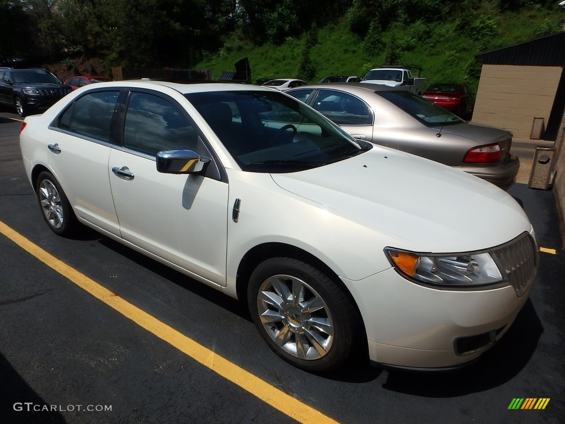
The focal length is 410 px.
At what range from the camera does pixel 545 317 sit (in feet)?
10.2

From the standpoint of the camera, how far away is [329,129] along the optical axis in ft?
11.7

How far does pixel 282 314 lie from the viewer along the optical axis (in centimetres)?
250

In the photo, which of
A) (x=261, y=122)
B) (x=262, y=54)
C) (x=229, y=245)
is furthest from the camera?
(x=262, y=54)

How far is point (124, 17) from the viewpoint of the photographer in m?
32.7

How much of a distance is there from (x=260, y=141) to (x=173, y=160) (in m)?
0.70

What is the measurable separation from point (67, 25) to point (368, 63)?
93.4 ft

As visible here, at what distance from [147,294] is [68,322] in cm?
60

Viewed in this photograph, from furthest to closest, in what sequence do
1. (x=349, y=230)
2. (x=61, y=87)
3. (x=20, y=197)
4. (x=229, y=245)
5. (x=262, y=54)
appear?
(x=262, y=54), (x=61, y=87), (x=20, y=197), (x=229, y=245), (x=349, y=230)

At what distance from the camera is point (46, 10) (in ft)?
127

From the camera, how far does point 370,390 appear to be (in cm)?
238

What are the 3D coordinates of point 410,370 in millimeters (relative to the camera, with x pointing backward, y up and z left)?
(-2145, -834, -675)

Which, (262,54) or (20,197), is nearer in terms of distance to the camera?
(20,197)

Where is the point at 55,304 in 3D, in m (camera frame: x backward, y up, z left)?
(-3.16, -0.72, 1.76)

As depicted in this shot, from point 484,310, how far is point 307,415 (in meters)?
1.08

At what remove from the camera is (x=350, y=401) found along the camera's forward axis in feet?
7.54

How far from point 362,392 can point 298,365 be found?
408mm

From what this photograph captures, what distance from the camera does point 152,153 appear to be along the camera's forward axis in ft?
10.1

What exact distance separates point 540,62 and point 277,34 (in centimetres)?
2389

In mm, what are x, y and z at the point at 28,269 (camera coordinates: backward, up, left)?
(-3686, -521, 2297)

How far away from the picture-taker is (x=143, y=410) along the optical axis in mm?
2217

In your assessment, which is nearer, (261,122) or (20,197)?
(261,122)

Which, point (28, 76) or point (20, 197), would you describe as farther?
point (28, 76)
